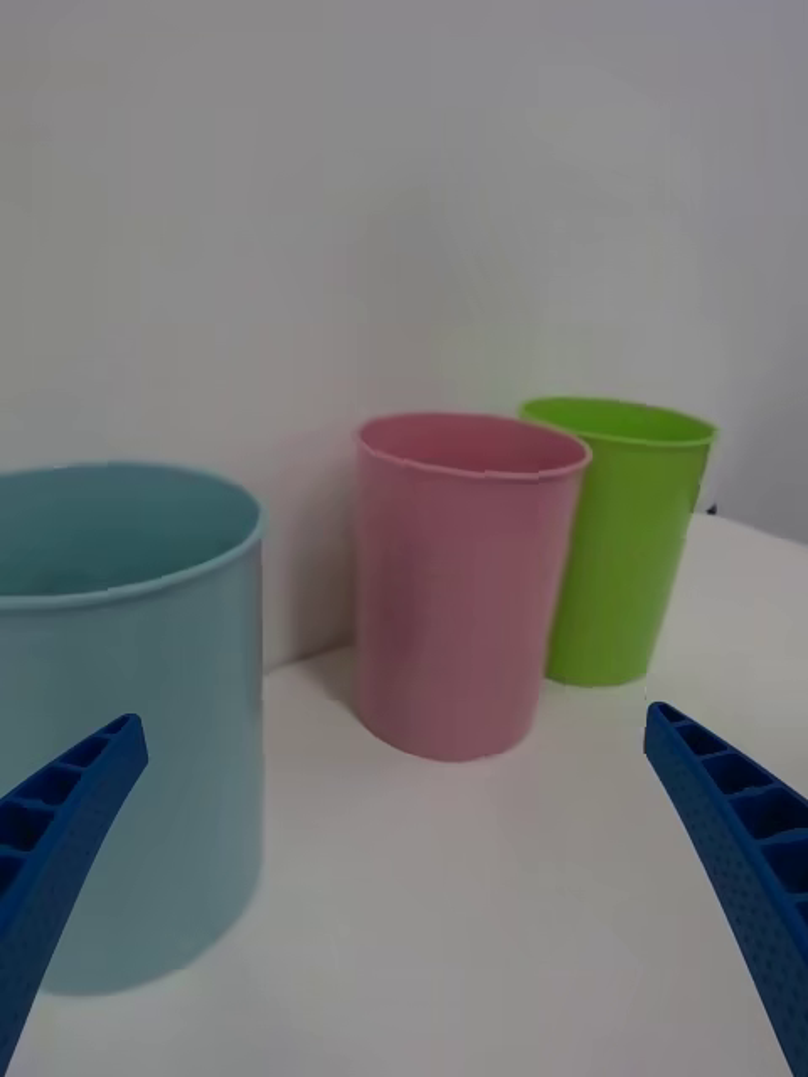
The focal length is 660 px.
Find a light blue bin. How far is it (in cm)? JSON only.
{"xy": [192, 645], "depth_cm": 26.9}
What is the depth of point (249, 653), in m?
0.31
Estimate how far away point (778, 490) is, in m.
1.06
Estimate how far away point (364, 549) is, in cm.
45.7
